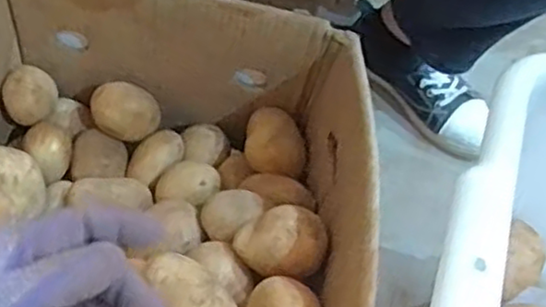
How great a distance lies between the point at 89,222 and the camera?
32.5 cm

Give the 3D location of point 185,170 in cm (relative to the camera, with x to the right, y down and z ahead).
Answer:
(-8.2, 1.6, 63.7)

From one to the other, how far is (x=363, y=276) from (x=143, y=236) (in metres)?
0.167

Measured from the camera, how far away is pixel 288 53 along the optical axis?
23.28 inches

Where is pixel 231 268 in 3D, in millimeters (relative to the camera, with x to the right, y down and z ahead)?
(-33, 89, 538)

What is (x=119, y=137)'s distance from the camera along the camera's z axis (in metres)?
0.654

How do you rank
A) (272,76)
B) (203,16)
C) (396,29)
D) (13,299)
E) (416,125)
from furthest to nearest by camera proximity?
(416,125)
(396,29)
(272,76)
(203,16)
(13,299)

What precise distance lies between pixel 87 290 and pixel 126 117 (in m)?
0.350

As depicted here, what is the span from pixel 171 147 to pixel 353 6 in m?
0.459

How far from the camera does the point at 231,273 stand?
0.537 meters

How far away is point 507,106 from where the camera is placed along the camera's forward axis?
0.450 m

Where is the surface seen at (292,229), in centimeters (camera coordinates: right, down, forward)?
(1.4, 5.7, 52.6)

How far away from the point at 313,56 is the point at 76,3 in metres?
0.212

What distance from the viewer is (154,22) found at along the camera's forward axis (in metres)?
0.582

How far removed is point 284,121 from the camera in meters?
0.639

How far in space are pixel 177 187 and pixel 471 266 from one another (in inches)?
12.10

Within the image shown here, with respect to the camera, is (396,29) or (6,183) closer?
(6,183)

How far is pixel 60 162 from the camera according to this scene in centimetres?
64.0

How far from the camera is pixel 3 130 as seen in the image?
0.698 meters

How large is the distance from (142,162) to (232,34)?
0.169 m

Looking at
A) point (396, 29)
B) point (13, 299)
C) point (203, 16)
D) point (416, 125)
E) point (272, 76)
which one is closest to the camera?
point (13, 299)

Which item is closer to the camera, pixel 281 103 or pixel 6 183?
pixel 6 183
